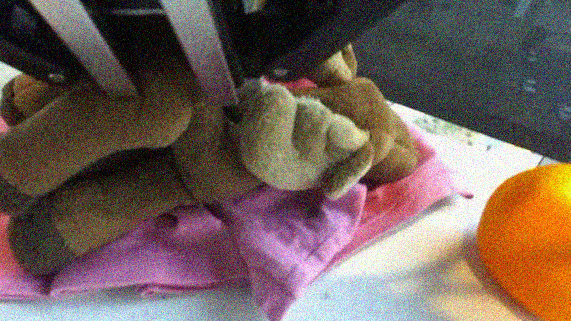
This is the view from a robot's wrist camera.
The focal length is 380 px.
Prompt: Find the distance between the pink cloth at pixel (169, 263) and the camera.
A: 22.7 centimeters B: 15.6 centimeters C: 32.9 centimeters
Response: B: 15.6 centimeters

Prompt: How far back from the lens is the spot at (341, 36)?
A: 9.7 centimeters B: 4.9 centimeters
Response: A: 9.7 centimeters

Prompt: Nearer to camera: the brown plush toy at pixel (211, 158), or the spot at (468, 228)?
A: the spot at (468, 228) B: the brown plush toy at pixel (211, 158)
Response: B: the brown plush toy at pixel (211, 158)

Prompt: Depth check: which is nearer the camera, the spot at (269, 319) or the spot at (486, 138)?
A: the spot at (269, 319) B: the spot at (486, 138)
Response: A: the spot at (269, 319)

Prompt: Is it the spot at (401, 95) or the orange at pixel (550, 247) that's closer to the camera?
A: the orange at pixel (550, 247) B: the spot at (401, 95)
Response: A: the orange at pixel (550, 247)

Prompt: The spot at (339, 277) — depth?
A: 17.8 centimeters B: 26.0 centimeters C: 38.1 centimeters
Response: A: 17.8 centimeters

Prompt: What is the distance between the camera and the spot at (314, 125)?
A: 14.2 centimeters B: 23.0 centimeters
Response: A: 14.2 centimeters

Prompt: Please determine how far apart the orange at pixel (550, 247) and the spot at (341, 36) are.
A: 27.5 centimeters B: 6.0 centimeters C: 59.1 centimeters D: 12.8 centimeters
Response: D: 12.8 centimeters

